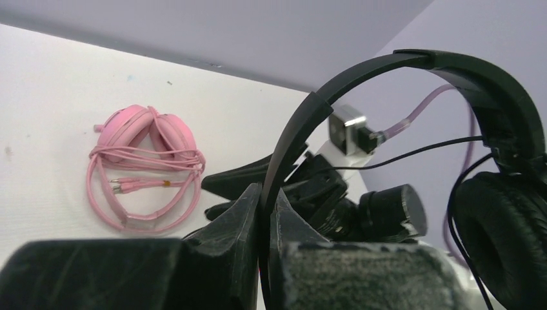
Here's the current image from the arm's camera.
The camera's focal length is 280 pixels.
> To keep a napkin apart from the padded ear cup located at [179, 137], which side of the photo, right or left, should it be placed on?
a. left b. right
b. right
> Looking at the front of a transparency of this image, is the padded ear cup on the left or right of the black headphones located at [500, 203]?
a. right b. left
b. left
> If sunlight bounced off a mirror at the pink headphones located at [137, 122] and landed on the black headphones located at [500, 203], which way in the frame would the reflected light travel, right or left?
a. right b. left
a. right
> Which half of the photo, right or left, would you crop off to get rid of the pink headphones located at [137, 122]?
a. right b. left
b. left
